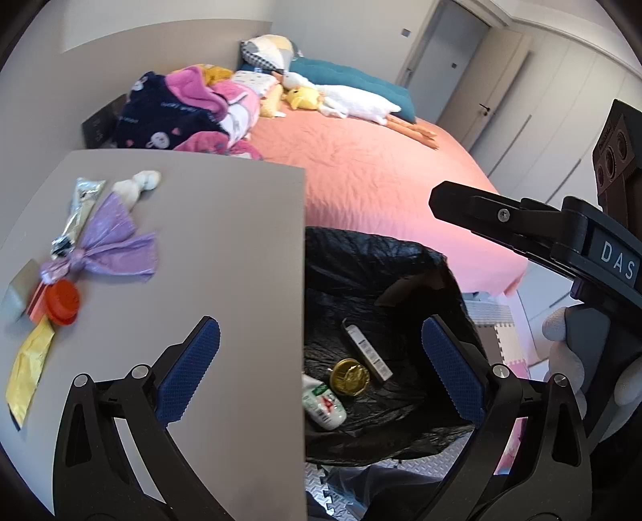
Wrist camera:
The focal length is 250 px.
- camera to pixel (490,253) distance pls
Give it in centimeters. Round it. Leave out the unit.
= 102
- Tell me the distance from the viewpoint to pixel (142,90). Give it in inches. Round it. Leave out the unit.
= 13
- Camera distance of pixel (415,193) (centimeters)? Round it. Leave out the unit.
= 100
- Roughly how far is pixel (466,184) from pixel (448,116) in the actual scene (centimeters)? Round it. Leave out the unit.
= 206
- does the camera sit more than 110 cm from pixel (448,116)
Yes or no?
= Yes.
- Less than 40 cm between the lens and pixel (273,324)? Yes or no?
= Yes.
